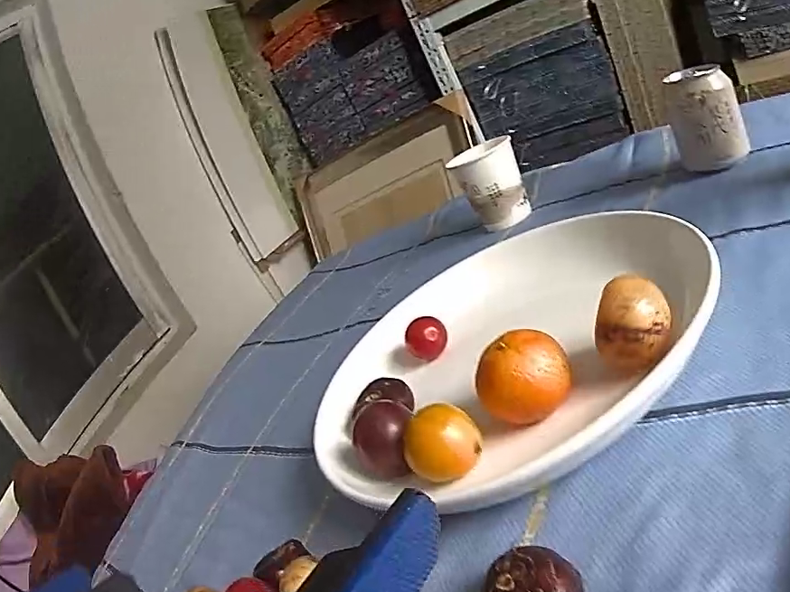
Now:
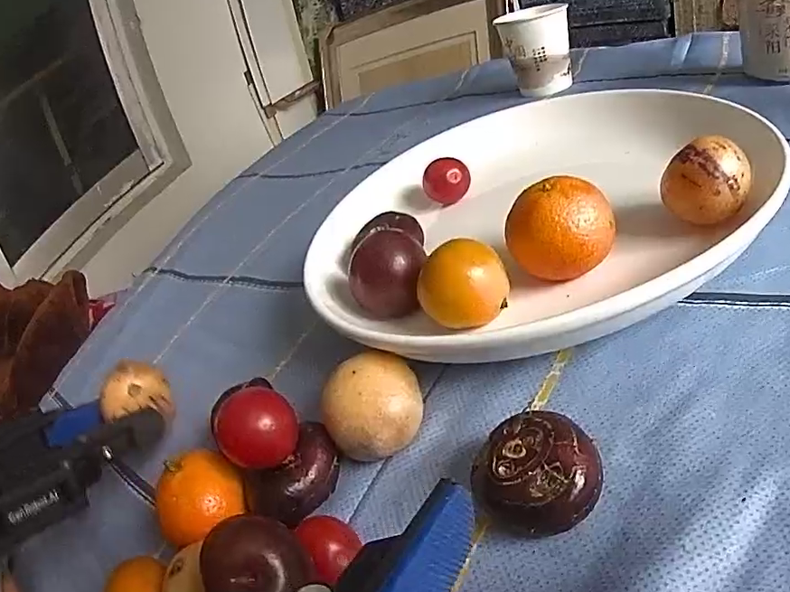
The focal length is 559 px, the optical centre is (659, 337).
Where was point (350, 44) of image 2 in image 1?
[327, 190]
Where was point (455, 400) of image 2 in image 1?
[456, 547]
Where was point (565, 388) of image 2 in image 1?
[549, 519]
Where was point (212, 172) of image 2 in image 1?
[218, 333]
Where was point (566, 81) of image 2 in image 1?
[524, 210]
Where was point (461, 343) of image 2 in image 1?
[451, 497]
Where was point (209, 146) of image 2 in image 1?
[210, 309]
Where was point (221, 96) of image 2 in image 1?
[212, 258]
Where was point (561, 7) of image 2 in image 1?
[506, 138]
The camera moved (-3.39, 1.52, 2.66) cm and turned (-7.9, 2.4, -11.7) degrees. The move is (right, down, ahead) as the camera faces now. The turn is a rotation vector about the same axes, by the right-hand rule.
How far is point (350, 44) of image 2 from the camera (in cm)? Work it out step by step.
Same point in image 1: (327, 190)
Lens distortion: too large to triangulate
Estimated depth ≈ 123.7 cm
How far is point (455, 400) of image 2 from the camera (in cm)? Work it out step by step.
Same point in image 1: (456, 547)
Lens distortion: too large to triangulate
Estimated depth ≈ 21.1 cm
